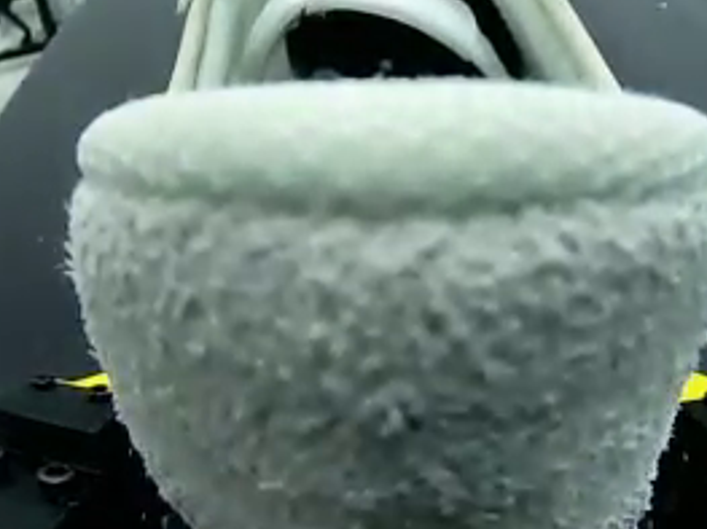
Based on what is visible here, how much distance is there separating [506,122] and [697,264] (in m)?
0.023

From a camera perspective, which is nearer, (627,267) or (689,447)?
(627,267)

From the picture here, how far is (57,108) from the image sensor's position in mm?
231

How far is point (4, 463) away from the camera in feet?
0.245

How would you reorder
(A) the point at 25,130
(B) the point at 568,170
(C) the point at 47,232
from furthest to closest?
1. (A) the point at 25,130
2. (C) the point at 47,232
3. (B) the point at 568,170

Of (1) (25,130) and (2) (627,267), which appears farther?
(1) (25,130)

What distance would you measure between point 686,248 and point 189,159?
0.045 metres

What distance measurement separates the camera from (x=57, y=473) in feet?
0.244

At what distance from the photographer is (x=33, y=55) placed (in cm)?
174.4

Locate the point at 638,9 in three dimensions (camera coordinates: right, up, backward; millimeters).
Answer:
(154, 134, -257)

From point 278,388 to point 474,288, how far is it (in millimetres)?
20

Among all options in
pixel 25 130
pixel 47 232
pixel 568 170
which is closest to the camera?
pixel 568 170

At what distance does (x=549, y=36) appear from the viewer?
0.283ft

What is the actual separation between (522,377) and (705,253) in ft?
0.068

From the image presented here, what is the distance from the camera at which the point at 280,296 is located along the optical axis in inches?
1.84

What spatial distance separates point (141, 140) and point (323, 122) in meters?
0.018

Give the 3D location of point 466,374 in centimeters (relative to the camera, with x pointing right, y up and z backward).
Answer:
(0.9, -1.0, -4.7)

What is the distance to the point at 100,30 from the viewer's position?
276 millimetres

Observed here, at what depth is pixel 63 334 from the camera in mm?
156

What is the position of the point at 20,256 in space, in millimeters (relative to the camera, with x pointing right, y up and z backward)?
(-117, -2, -176)

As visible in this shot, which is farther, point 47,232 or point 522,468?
point 47,232

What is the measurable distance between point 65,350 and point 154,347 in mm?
119

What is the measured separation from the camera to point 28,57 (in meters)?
1.793
